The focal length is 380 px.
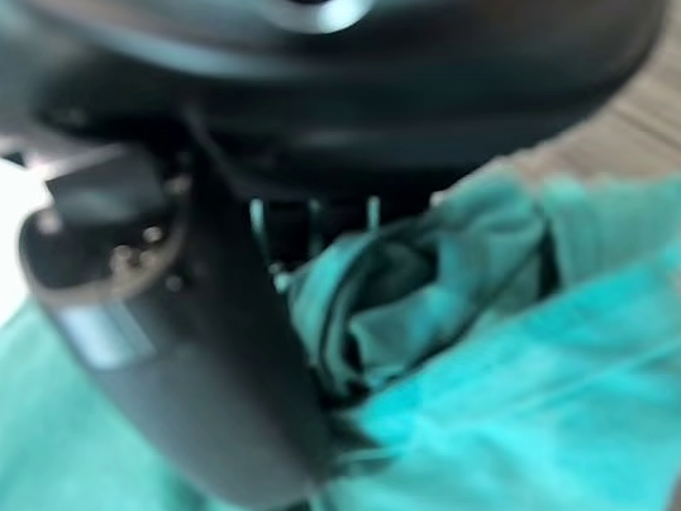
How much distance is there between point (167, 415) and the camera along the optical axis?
6.9 centimetres

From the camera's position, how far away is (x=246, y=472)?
0.08m

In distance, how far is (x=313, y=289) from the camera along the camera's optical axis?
10.9 cm

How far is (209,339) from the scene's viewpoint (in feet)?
0.21

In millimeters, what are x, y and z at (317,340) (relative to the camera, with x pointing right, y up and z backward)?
(-6, -23, -102)

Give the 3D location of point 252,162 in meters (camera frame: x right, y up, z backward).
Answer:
(-0.015, 0.016, -0.066)

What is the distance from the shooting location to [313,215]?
11.2 cm

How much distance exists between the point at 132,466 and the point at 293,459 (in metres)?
0.06

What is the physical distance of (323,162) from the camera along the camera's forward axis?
0.07m

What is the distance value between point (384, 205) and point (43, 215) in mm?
80

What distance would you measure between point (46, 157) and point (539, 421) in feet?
0.41

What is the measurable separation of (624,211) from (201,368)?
0.13 m

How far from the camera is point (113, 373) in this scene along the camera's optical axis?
0.06 meters

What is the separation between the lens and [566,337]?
0.10 metres

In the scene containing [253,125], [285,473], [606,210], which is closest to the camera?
[253,125]

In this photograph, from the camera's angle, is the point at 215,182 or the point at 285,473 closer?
the point at 215,182

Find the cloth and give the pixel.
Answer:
(481,350)

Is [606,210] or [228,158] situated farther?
[606,210]
